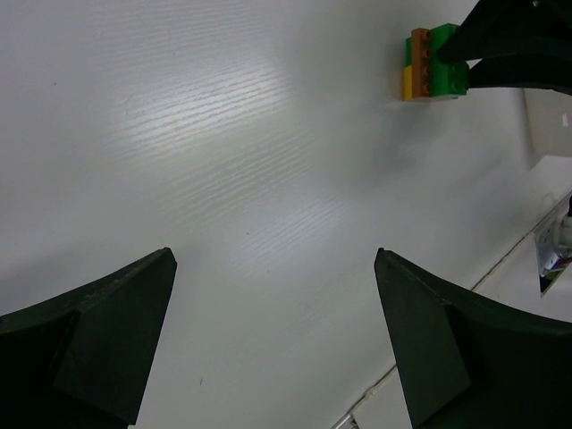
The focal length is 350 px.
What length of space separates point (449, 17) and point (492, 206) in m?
0.248

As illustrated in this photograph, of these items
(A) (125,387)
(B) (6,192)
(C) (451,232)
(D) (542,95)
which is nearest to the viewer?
(A) (125,387)

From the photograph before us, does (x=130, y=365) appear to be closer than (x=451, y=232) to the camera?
Yes

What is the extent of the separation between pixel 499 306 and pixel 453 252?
0.386 metres

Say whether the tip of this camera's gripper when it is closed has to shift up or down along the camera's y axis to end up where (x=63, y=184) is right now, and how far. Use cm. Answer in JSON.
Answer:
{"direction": "up", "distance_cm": 3.7}

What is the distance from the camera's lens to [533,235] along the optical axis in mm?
550

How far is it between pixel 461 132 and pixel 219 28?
0.312 m

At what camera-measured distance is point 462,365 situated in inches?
3.03

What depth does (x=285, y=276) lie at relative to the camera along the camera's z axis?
0.306 m

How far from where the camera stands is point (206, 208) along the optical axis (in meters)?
0.261

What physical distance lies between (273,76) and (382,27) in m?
0.135

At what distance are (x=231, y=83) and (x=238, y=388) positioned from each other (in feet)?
0.806

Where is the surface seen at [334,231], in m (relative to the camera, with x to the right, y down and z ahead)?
(0.043, 0.016, 0.330)

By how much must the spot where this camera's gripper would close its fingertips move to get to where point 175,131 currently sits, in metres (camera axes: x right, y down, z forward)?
(-0.072, -0.076, 0.094)

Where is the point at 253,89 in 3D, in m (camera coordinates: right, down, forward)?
(-0.028, -0.097, 0.270)

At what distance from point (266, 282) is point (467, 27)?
0.915 ft

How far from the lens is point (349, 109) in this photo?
323 mm

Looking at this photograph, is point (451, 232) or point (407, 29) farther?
point (451, 232)

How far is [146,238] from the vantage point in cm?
24.0

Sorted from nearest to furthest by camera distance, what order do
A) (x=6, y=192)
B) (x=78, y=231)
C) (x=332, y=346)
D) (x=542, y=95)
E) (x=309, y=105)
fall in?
(x=6, y=192), (x=78, y=231), (x=309, y=105), (x=332, y=346), (x=542, y=95)

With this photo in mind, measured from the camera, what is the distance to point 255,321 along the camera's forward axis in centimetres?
29.4

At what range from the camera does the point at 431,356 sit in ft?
0.307

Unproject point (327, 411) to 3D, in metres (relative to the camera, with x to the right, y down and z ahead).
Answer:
(0.038, 0.198, 0.350)

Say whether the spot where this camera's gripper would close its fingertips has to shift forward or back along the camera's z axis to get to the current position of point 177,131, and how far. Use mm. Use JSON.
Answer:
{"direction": "forward", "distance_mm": 94}

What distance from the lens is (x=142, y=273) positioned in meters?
0.119

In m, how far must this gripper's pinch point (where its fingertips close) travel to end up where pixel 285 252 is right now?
0.154

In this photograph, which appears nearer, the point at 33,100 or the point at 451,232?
the point at 33,100
